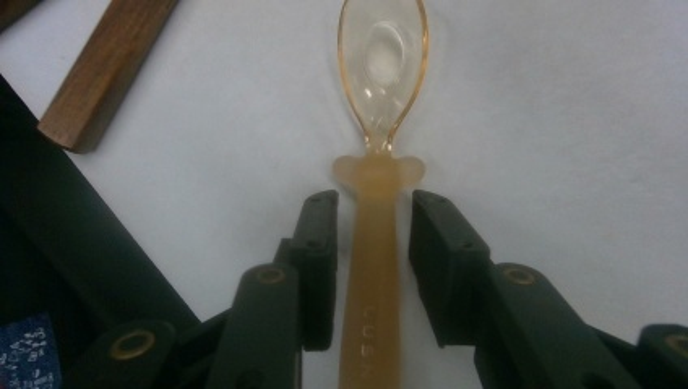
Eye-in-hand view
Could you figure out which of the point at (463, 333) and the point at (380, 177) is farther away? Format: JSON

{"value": "point at (380, 177)"}

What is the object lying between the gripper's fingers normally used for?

Eating or feeding someone

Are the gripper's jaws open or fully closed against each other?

Open, with a gap between them

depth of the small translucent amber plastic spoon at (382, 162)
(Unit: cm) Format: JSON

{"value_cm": 10.4}

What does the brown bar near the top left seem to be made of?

It seems to be made of wood.

